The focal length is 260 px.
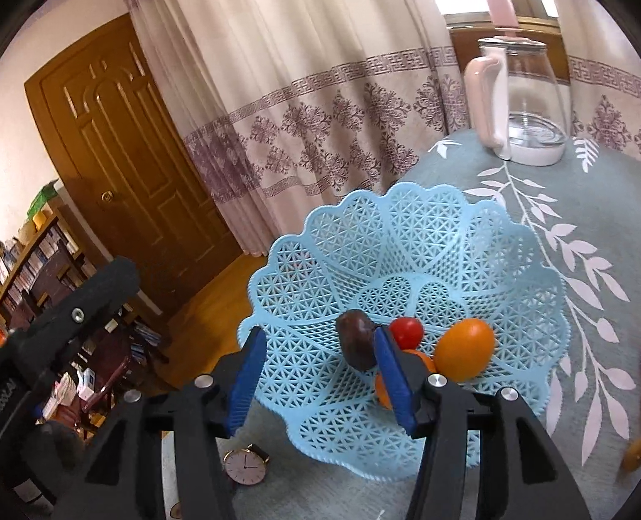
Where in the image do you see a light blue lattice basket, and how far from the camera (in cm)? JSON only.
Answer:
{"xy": [406, 250], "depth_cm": 22.1}

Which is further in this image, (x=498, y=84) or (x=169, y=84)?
(x=169, y=84)

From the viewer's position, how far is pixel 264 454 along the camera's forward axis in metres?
0.140

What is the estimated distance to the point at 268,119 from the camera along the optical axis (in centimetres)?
97.9

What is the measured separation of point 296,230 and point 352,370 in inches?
47.03

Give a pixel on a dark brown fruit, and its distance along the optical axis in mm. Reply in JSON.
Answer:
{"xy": [355, 337], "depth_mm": 139}

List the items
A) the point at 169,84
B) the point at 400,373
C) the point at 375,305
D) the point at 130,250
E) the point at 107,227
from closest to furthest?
1. the point at 400,373
2. the point at 375,305
3. the point at 169,84
4. the point at 107,227
5. the point at 130,250

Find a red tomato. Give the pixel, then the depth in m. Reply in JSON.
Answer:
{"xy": [407, 331], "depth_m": 0.154}

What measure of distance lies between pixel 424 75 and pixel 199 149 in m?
1.190

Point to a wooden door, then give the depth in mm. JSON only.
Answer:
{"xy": [128, 159], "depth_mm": 1140}

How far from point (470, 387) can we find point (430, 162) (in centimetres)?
31.0

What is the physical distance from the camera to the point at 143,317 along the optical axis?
51.71 inches

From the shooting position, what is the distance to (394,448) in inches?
4.03

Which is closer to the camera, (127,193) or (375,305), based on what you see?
(375,305)

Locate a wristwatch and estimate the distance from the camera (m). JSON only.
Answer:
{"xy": [245, 465], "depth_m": 0.132}

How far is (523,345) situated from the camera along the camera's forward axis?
118 mm

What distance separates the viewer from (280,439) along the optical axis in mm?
151

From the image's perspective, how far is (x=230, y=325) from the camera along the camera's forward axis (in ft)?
4.360

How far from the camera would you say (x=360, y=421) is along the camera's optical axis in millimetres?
129

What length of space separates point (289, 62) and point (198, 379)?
30.32 inches

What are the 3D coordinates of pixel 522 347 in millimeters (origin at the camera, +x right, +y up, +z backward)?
(129, -55, -117)

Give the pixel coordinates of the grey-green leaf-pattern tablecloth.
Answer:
(593, 200)

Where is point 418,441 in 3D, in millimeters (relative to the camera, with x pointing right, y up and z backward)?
(52, -97, -104)
